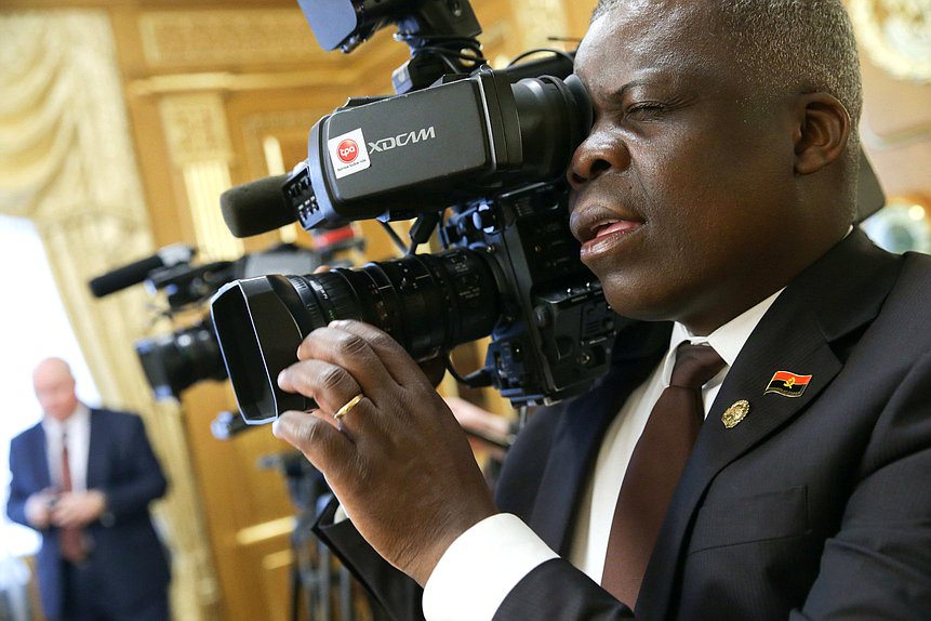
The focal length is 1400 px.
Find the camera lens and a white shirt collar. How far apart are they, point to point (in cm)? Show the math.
Camera lens: at (349, 294), depth ~ 118.8 cm
White shirt collar: at (720, 335), depth ~ 117.4 cm
Offset in the image plane ~ 31.3 cm
Depth offset = 118.8 - 117.4 = 1.4 cm
Distance = sqrt(offset in the image plane**2 + depth offset**2) = sqrt(31.3**2 + 1.4**2) = 31.3 cm
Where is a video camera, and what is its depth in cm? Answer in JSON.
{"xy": [191, 295], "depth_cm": 211.7}
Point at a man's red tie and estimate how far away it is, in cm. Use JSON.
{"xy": [655, 470], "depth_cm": 118.6}
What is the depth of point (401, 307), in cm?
121.5
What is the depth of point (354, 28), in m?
1.28
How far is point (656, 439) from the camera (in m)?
1.20
